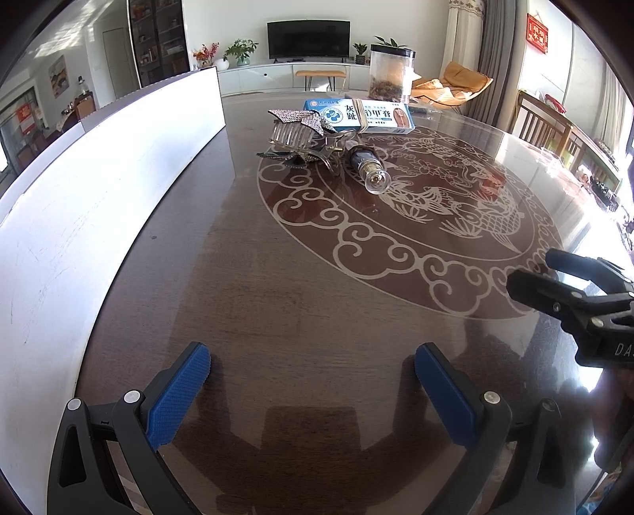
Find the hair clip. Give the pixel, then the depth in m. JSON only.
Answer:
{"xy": [295, 129], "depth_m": 0.162}

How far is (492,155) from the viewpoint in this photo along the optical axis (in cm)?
27.6

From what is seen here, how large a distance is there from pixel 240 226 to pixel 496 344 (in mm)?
187

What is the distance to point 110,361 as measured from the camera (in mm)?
105

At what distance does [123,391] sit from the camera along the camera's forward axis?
0.096 m

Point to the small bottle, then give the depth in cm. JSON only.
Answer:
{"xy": [366, 166], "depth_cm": 17.5}

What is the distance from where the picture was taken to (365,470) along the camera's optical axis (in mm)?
80

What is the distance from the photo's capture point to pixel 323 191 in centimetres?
18.9

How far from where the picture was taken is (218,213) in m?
0.175

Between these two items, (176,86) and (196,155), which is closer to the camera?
(176,86)

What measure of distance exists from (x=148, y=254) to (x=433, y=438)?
0.699 ft

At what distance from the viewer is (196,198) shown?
0.189 meters

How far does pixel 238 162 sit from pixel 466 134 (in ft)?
1.278

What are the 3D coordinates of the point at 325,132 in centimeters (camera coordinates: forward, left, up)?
(17.7, -1.2, 11.7)

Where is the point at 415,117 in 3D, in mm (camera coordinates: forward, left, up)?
(339, -186, 282)

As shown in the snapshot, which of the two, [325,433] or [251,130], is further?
[251,130]

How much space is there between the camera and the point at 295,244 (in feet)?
0.509

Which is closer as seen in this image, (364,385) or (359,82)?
(364,385)

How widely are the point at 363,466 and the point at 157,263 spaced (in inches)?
6.84
